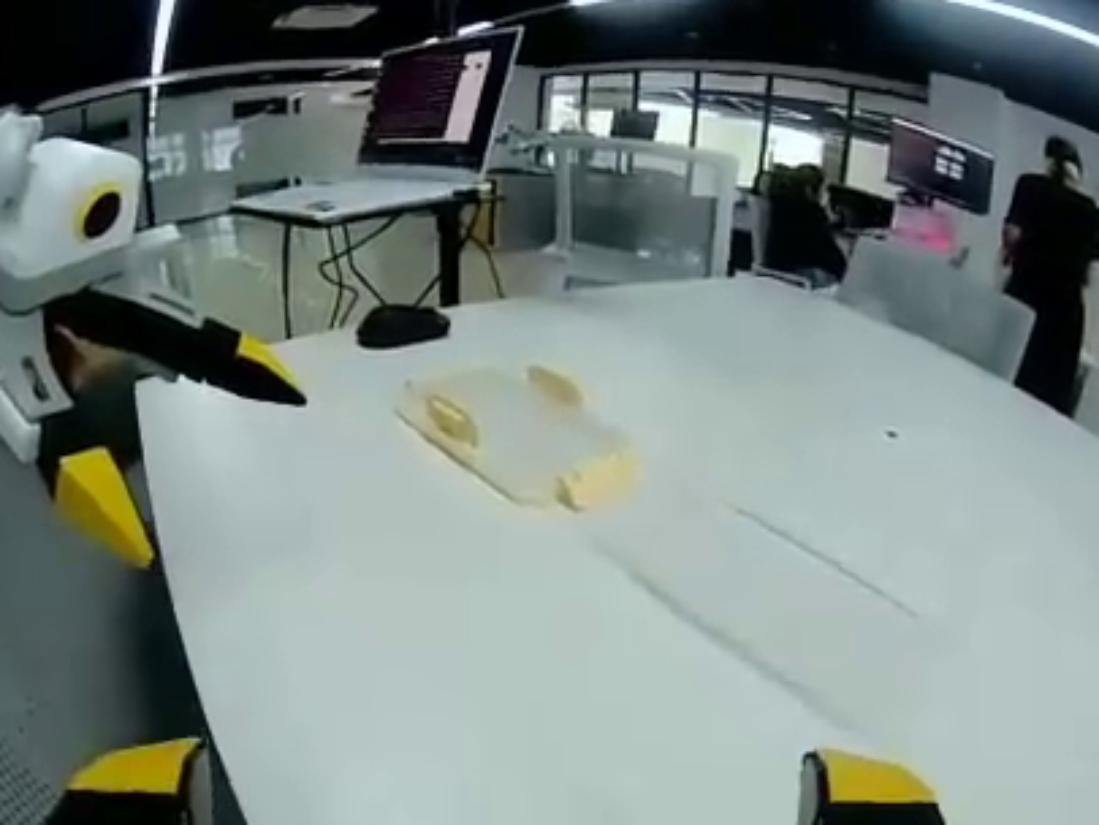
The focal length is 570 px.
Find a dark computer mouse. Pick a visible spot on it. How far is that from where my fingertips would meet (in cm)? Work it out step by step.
Where the fingertips would meet: at (542, 709), depth ≈ 12.8 cm
Dark computer mouse: at (392, 327), depth ≈ 57.8 cm
Forward = object depth − fingertip depth = 57.8 − 12.8 = 45.0 cm
Right of the fingertips ≈ -12.0 cm
Down from the fingertips ≈ -21.2 cm
Straight-line distance = √(forward² + right² + down²) = √(45.0² + (-12.0)² + (-21.2)²) = 51.2 cm
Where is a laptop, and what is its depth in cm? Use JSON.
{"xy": [440, 88], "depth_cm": 71.5}
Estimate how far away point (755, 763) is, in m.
0.199
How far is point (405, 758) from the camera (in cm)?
20.3
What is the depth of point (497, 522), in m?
0.337
